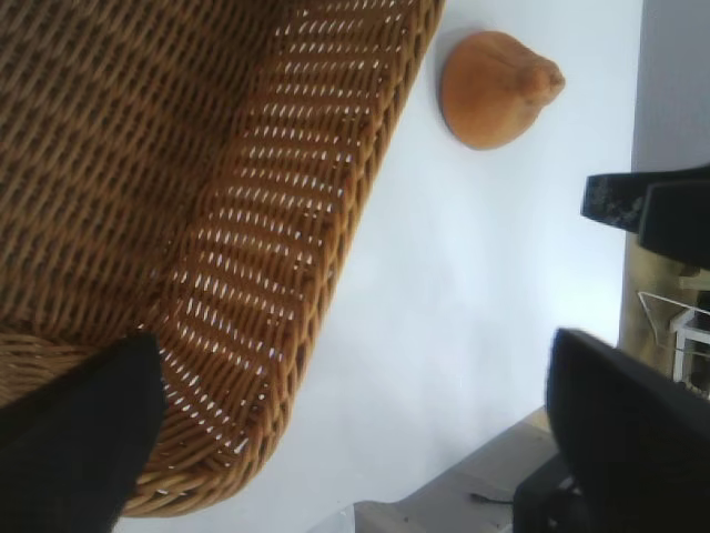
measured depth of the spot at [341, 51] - 0.27 m
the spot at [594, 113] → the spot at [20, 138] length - 0.51 m
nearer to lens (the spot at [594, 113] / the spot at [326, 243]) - The spot at [326, 243]
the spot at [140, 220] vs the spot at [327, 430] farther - The spot at [327, 430]
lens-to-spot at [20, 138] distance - 0.22 m
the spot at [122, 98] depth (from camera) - 0.25 m
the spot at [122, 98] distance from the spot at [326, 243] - 0.11 m
